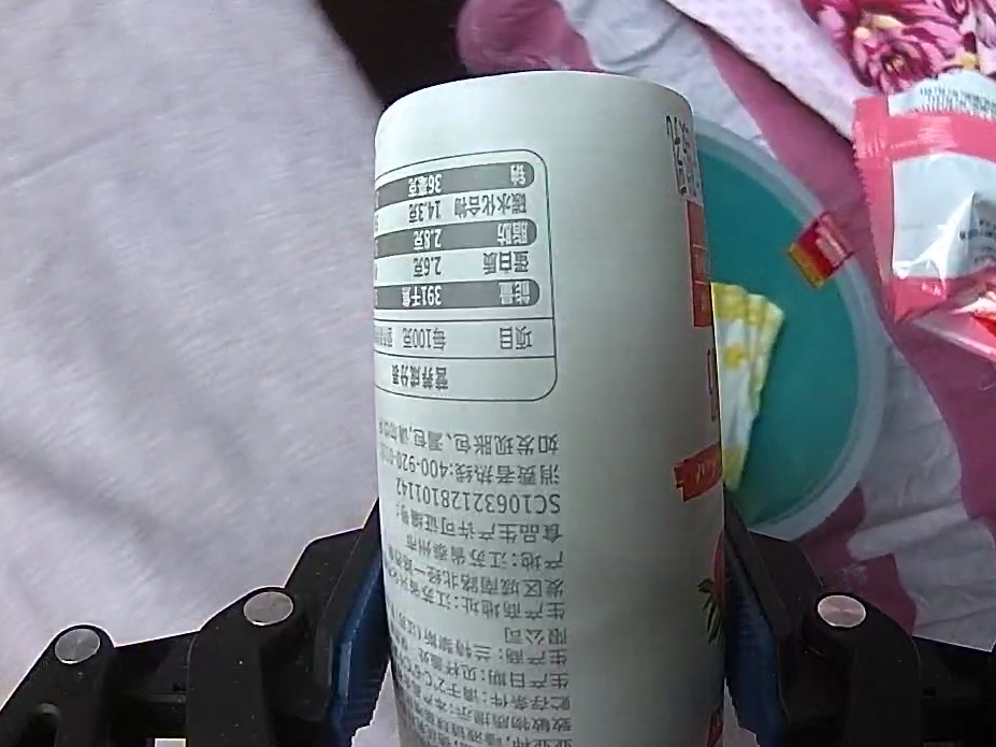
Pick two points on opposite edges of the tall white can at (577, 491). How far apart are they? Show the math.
Physical size ≈ 4.6 cm
Edge pixels: (378, 497), (723, 487)
Size in the image = √((723 - 378)² + (497 - 487)²) = 345 px
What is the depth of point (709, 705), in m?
0.082
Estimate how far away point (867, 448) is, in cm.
30.9
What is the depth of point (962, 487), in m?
0.390
